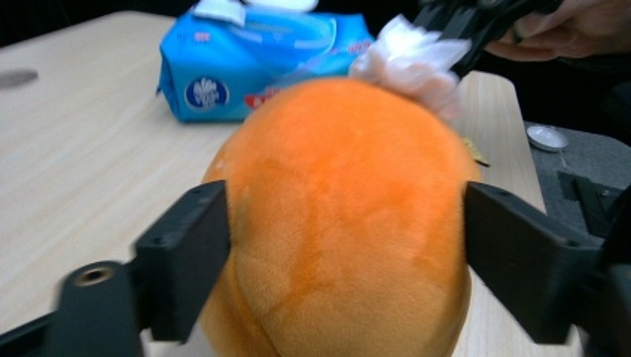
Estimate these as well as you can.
the surface at (238, 54)–the surface at (399, 179) distance: 21.6 cm
the surface at (475, 313) depth from viewpoint: 17.1 cm
relative depth the surface at (107, 235) wrt the surface at (399, 179): 10.9 cm
camera depth of the surface at (500, 277): 7.9 cm
